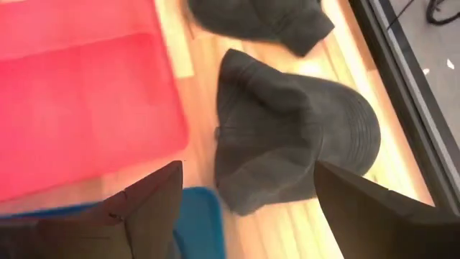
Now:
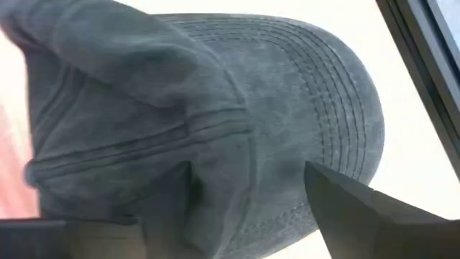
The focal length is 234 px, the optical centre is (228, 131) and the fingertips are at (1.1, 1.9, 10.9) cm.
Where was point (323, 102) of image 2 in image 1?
[352, 120]
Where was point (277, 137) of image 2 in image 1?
[332, 130]
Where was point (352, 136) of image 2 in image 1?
[364, 137]
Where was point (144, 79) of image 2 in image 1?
[279, 100]
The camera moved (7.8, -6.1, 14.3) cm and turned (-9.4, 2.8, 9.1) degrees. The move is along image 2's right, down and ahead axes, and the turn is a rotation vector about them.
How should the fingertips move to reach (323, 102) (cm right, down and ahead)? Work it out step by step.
In image 1: (352, 120)
Lens distortion: small
Without the rotation = (352, 120) rotated by (9.4, -2.8, -9.1) degrees = (335, 63)
Shift in y = 63 - 102 = -39 px
Pixels from centre = 63 - 131 = -68 px
Depth = (focal length * move down - pixels from centre * move ahead) / shift = (234 * (-6.1) - (-68) * 14.3) / (-39) = (-1427.4 - (-972.4)) / (-39) = -455 / (-39) = 11.7 cm
Right of the camera = (x - centre x) * depth / focal length = (323 - 228) * 11.7 / 234 = 4.8 cm
Down from the camera = (y - centre y) * depth / focal length = (102 - 131) * 11.7 / 234 = -1.4 cm
Offset = (right, down, depth) - fingertips = (4.8, -1.4, 11.7) - (1.1, 1.9, 10.9) = (3.7, -3.3, 0.8) cm
Between the fingers? no
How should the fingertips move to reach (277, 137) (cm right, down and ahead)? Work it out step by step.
In image 1: (332, 130)
Lens distortion: small
Without the rotation = (332, 130) rotated by (9.4, -2.8, -9.1) degrees = (316, 76)
Shift in y = 76 - 137 = -61 px
Pixels from centre = 76 - 131 = -55 px
Depth = (focal length * move down - pixels from centre * move ahead) / shift = (234 * (-6.1) - (-55) * 14.3) / (-61) = (-1427.4 - (-786.5)) / (-61) = -640.9 / (-61) = 10.5 cm
Right of the camera = (x - centre x) * depth / focal length = (277 - 228) * 10.5 / 234 = 2.2 cm
Down from the camera = (y - centre y) * depth / focal length = (137 - 131) * 10.5 / 234 = 0.3 cm
Offset = (right, down, depth) - fingertips = (2.2, 0.3, 10.5) - (1.1, 1.9, 10.9) = (1.1, -1.6, -0.4) cm
Between the fingers? maybe
